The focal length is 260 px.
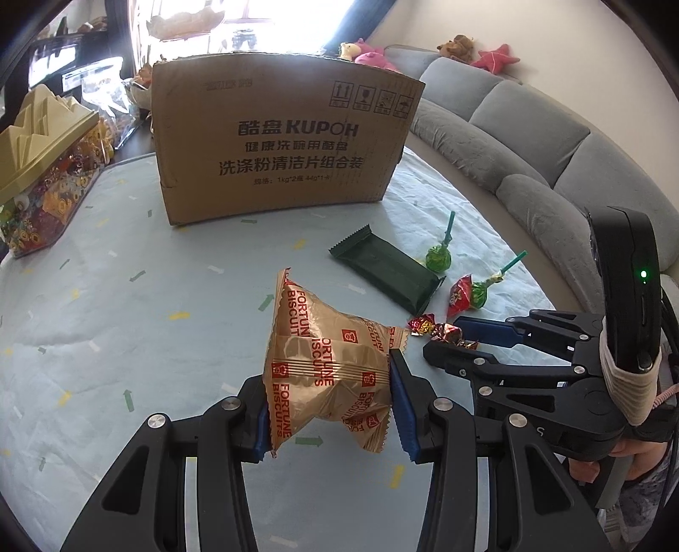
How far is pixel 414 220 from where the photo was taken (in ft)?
0.938

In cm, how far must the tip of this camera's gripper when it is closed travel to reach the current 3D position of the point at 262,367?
5.0

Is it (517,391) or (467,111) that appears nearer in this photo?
(517,391)

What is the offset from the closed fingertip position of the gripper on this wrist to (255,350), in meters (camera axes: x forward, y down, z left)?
(0.025, 0.004, 0.050)

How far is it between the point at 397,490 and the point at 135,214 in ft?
1.077

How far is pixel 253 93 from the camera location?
0.463 feet

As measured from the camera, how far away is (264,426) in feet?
0.243

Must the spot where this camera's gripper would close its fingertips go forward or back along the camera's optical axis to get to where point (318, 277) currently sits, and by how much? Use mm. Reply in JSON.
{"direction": "forward", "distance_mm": 72}

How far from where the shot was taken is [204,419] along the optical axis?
0.067 m

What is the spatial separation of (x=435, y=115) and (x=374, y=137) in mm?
1007

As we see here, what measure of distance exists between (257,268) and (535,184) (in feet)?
3.097

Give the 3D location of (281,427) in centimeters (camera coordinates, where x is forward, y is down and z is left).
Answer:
(7.9, 4.7, 1.9)

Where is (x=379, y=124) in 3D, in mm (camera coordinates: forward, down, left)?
(201, -149, -39)

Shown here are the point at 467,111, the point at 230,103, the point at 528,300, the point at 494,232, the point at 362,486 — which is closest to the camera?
the point at 362,486

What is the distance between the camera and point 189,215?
20.1 cm

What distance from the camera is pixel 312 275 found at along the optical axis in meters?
0.202

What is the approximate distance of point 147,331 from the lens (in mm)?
143

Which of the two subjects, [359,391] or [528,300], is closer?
[359,391]

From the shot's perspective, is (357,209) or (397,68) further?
(397,68)

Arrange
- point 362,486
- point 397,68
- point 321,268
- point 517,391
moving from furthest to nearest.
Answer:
point 397,68
point 321,268
point 362,486
point 517,391

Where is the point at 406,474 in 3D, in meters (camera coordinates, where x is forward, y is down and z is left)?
(0.122, 0.109, -0.042)

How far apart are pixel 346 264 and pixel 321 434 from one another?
131mm

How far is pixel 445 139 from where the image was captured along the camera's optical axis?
85.8cm

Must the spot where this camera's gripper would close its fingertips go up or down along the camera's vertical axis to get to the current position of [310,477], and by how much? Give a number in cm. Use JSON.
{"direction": "down", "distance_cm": 6.7}

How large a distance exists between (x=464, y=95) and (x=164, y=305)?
1.960 meters

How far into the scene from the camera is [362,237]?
0.233 m

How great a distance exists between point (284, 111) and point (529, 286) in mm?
326
